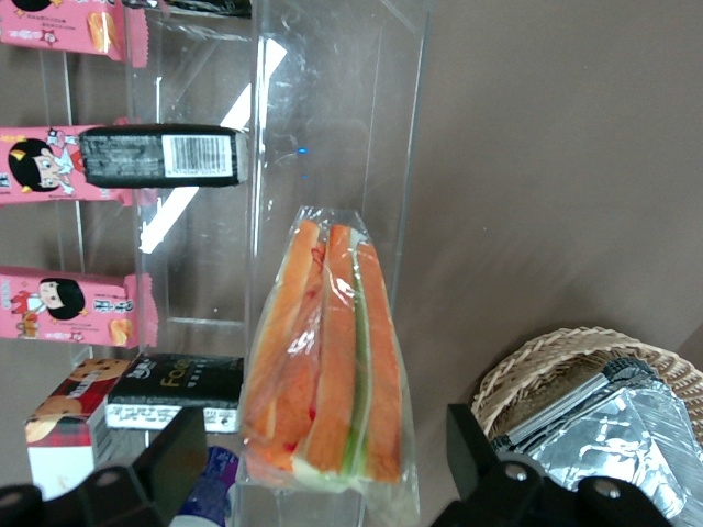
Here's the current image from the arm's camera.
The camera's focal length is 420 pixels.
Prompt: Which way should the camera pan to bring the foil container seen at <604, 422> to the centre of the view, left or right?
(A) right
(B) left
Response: (A) right

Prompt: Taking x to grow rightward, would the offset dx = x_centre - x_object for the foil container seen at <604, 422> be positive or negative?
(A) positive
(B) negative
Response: (B) negative

